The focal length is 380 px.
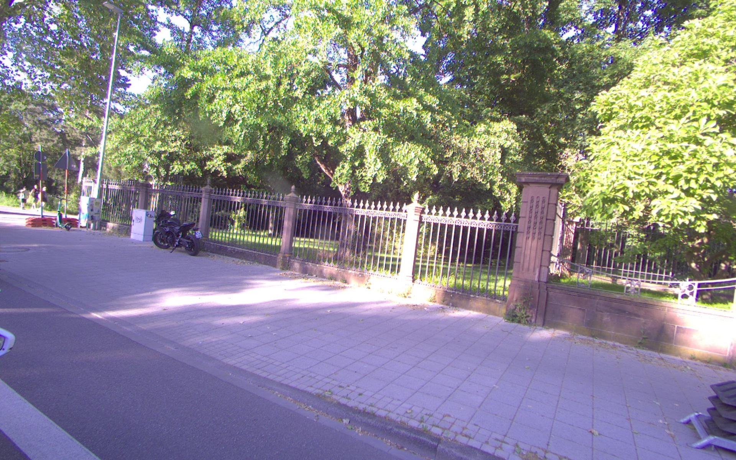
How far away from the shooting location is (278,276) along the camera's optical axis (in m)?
9.20

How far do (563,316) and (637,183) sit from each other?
267 centimetres

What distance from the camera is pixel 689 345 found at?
5.92 metres

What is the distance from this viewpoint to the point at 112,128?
1649 centimetres

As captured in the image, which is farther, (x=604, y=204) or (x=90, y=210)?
(x=90, y=210)

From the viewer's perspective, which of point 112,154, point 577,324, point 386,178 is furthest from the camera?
point 112,154

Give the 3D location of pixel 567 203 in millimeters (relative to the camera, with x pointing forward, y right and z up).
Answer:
(11087, 5793, 1046)

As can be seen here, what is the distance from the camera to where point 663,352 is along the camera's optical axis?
6.07 metres

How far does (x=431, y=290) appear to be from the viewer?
26.7 ft

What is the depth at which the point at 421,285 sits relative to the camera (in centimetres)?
828

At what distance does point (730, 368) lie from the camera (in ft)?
18.2

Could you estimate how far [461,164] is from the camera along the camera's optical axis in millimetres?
9461

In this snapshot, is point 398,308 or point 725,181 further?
point 398,308

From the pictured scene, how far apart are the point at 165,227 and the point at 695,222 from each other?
472 inches

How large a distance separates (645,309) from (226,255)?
10.4 metres

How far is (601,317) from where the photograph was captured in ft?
21.4

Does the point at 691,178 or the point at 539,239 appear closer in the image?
the point at 691,178

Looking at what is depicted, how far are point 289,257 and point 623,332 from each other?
7.59m

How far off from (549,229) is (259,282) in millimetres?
6019

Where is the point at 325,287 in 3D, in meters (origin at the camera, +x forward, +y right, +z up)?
(8.59, -1.00, -1.03)

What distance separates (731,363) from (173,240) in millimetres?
12572

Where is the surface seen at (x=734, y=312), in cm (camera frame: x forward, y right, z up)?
(581, 560, -107)

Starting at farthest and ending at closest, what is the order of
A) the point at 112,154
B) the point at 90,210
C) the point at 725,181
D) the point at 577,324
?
the point at 112,154 > the point at 90,210 > the point at 577,324 > the point at 725,181
